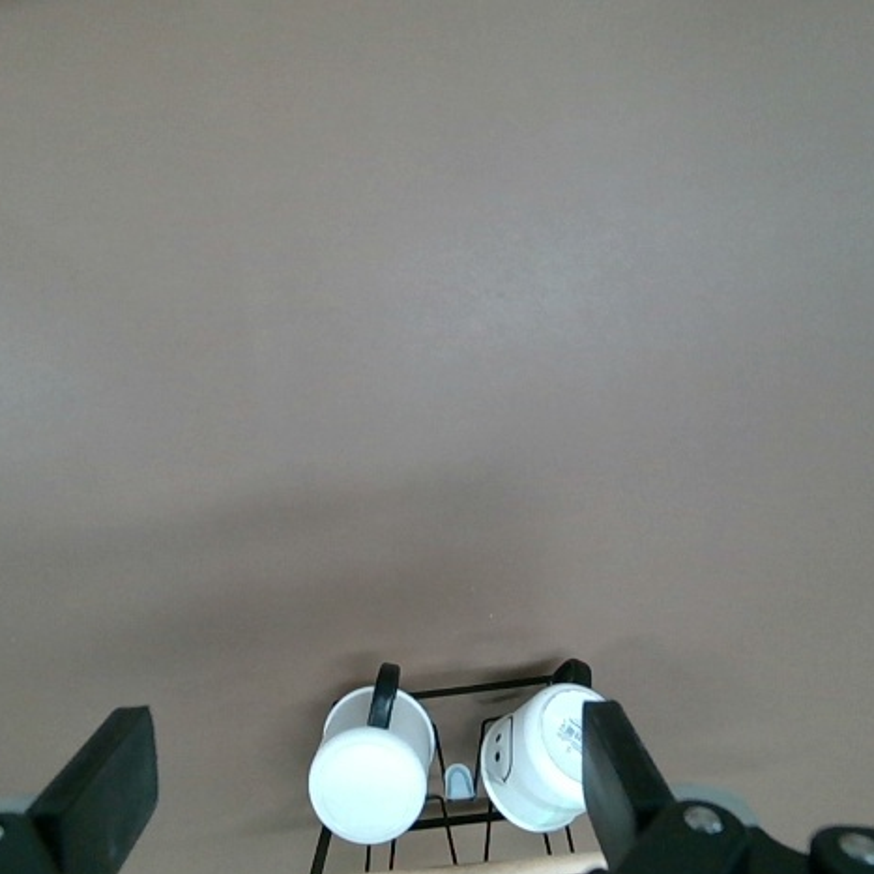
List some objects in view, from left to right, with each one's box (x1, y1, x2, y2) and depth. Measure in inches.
1. white mug: [309, 664, 434, 844]; 20.1 in
2. white mug: [481, 683, 603, 833]; 20.0 in

